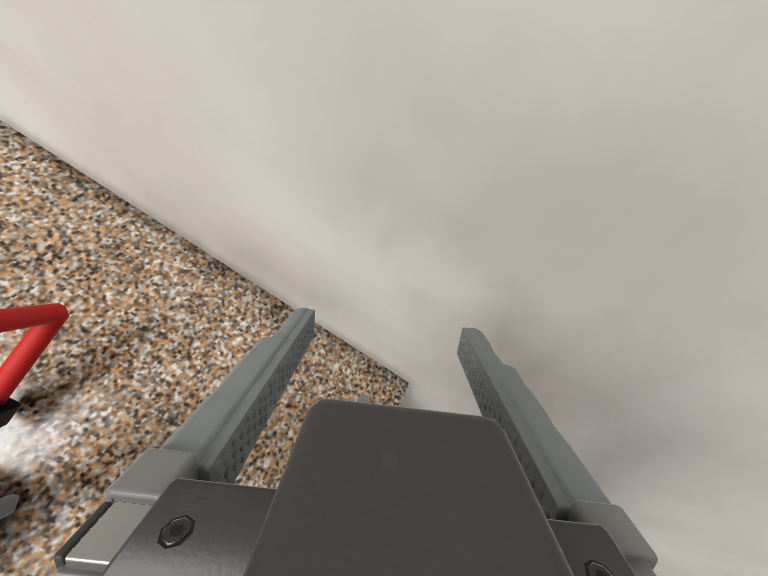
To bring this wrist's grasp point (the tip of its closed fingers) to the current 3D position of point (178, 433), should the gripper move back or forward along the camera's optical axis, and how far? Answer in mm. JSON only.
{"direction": "back", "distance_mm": 91}

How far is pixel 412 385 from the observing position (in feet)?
1.866

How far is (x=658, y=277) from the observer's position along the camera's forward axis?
0.505ft

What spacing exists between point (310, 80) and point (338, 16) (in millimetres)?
36

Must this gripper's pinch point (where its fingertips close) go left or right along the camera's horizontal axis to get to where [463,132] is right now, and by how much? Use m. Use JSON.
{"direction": "right", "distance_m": 0.036}

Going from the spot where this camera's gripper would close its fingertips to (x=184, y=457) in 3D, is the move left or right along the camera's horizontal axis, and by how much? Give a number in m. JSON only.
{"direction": "left", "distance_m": 0.046}

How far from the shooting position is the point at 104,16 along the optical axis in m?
0.187

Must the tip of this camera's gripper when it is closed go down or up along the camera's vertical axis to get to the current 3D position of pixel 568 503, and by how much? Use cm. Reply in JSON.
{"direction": "down", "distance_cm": 2.7}

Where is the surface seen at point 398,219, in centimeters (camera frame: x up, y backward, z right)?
(4.8, -21.1, 1.0)

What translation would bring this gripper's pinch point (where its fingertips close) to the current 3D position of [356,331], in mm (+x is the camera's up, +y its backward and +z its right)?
(-43, -295, -44)

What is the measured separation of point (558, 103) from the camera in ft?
0.378

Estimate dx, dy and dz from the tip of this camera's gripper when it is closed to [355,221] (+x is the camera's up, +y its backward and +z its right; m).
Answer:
(0.077, -0.070, -0.024)

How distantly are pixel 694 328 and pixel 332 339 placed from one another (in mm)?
457

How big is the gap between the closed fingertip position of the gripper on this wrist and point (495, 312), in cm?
12.1

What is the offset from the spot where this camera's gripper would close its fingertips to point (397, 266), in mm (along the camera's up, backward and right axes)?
(43, -94, 10)

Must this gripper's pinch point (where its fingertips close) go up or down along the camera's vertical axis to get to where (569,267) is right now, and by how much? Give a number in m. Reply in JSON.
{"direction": "up", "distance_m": 0.036}

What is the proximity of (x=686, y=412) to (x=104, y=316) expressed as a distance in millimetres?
661

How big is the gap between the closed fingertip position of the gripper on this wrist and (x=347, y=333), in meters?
0.336

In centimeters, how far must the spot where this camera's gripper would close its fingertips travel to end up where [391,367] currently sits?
38.7

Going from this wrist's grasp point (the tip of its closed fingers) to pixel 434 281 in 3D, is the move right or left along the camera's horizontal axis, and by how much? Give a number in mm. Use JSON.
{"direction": "right", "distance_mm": 41}
